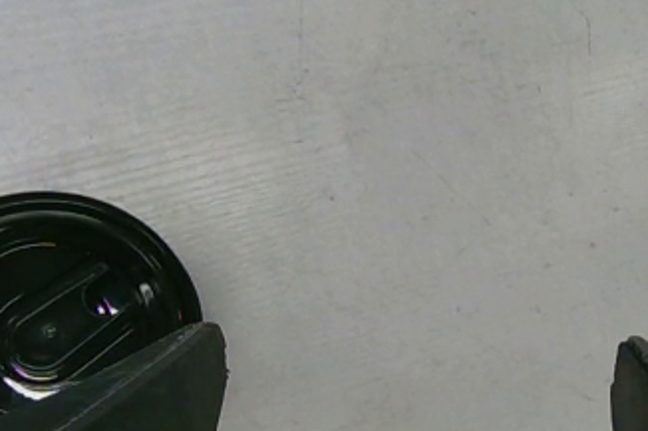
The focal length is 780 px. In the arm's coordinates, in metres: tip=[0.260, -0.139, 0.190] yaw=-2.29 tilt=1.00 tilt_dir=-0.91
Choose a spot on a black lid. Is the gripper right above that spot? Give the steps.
Black lid: pixel (32, 290)
Spot straight below the gripper: (308, 337)
Gap right in the image: about -0.094 m
Gap up in the image: about 0.015 m
Image right, in the arm's axes = (cos(yaw), sin(yaw)) = (cos(-2.29), sin(-2.29)) = (-0.659, -0.752)
Image up, in the arm's axes = (-sin(yaw), cos(yaw)) = (0.752, -0.659)
Move = gap right * image right + gap up * image up = -0.094 * (-0.659, -0.752) + 0.015 * (0.752, -0.659) = (0.073, 0.061) m
Goal = tip + move = (0.260, -0.139) + (0.073, 0.061) = (0.333, -0.078) m
Length of the move = sqrt(0.073^2 + 0.061^2) = 0.095 m
Lined up (within 0.02 m)? 0.095 >= 0.02, so no
